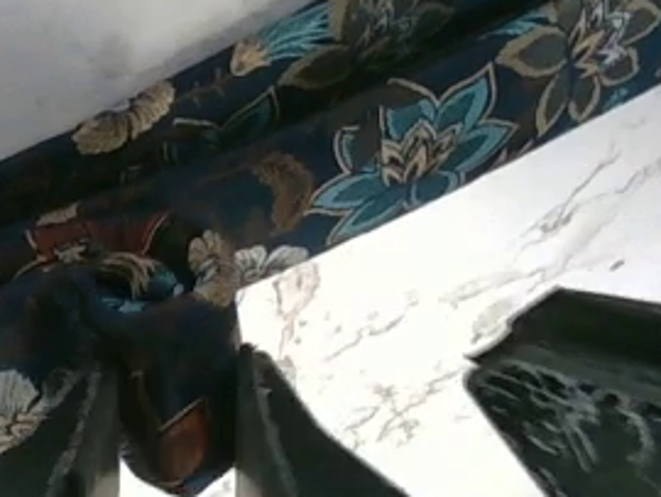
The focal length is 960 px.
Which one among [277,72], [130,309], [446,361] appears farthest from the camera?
[446,361]

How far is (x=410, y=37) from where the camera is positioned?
0.584ft

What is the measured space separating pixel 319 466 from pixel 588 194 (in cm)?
15.7

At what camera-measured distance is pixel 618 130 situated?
23.0cm

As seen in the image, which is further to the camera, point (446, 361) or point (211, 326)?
point (446, 361)

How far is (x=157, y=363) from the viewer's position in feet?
0.436

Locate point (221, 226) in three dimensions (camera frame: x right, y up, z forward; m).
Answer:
(-0.019, 0.004, 0.168)

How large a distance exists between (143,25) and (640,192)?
143 mm

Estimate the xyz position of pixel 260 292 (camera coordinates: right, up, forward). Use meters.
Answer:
(-0.016, -0.010, 0.208)

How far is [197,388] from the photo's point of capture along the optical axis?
0.137 metres

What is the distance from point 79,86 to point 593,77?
0.095m

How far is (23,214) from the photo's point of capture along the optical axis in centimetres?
15.7

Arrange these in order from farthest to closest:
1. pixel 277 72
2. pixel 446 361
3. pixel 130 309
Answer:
pixel 446 361
pixel 277 72
pixel 130 309

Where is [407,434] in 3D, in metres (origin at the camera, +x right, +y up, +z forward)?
(0.020, -0.051, 0.270)

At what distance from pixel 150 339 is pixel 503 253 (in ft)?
0.413

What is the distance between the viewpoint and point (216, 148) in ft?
0.562

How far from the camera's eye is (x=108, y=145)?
0.160m

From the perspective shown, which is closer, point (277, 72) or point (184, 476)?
point (184, 476)

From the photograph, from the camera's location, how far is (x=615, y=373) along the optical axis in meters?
0.144

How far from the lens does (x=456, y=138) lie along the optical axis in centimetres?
17.8

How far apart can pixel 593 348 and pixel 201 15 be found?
82mm

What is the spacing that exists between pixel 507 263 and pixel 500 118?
68mm
